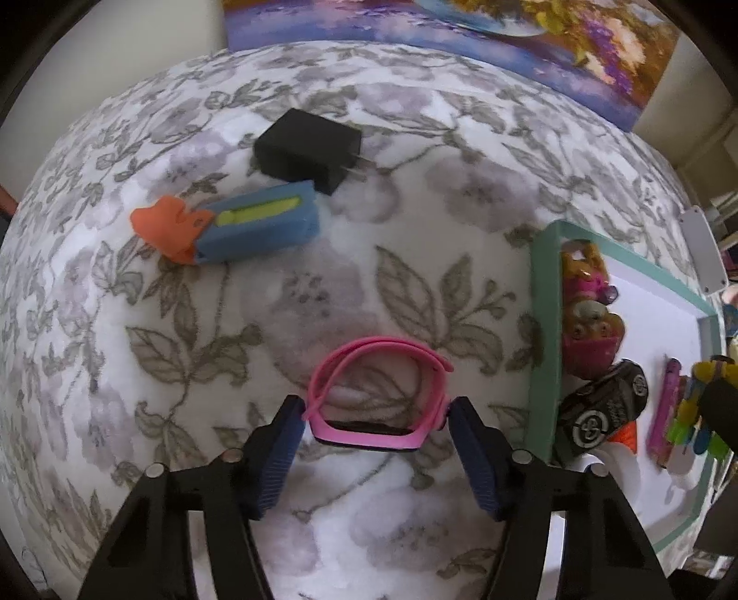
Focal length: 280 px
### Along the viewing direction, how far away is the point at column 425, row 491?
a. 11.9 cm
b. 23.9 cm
a. 11.9 cm

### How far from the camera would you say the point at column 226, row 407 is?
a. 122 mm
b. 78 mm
a. 122 mm

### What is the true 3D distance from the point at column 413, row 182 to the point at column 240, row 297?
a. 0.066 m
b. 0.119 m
b. 0.119 m

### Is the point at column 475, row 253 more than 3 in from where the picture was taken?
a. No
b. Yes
b. Yes

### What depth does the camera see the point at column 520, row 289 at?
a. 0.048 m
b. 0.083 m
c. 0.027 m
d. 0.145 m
d. 0.145 m

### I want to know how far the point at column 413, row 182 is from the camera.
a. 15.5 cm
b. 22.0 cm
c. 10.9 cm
a. 15.5 cm

